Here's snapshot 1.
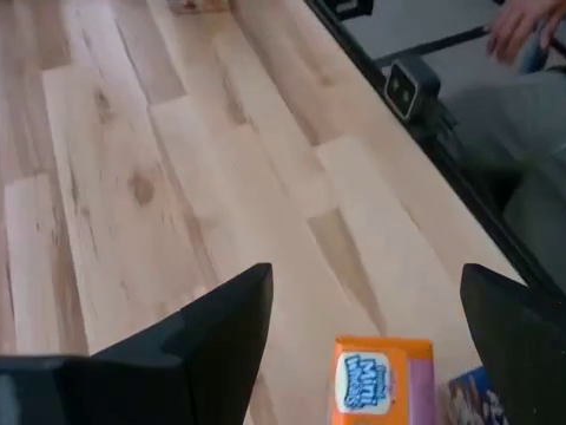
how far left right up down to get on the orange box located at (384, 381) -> The move is 9 mm to the right and 57 mm down.
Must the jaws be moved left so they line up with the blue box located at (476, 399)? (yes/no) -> no
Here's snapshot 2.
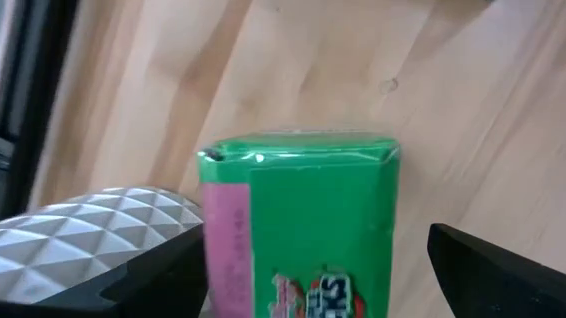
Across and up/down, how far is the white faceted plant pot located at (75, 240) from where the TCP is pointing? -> Roughly 99 mm to the left and 10 mm down.
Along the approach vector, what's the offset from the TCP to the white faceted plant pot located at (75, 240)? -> It's 16 mm.
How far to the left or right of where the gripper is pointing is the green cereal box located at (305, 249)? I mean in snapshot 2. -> For the green cereal box located at (305, 249): 8 mm to the left.
